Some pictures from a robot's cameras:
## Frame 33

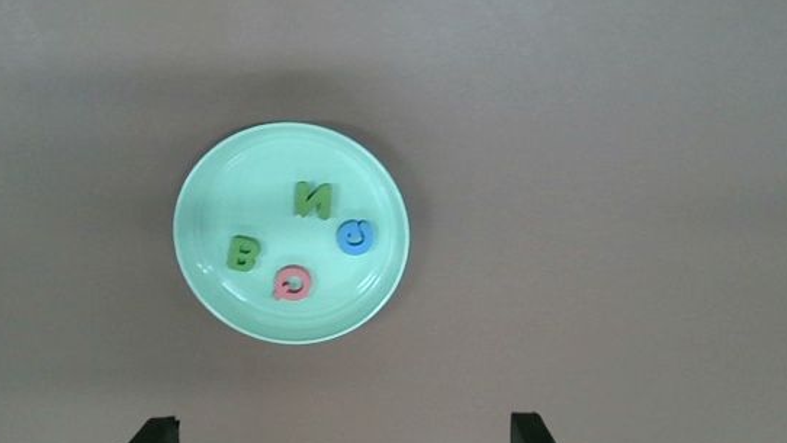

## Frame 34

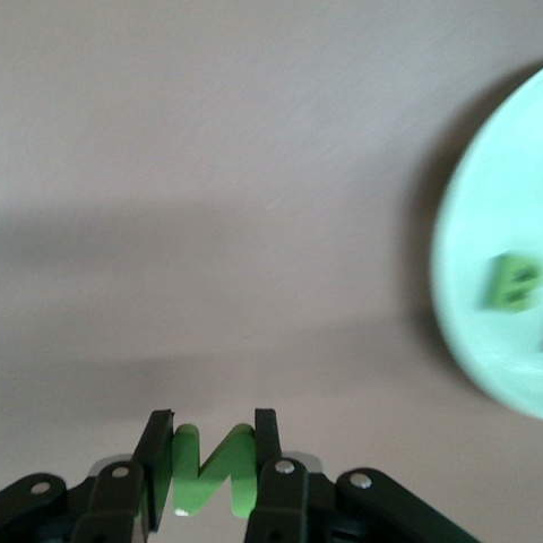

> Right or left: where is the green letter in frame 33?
Left.
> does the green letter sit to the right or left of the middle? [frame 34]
Right.
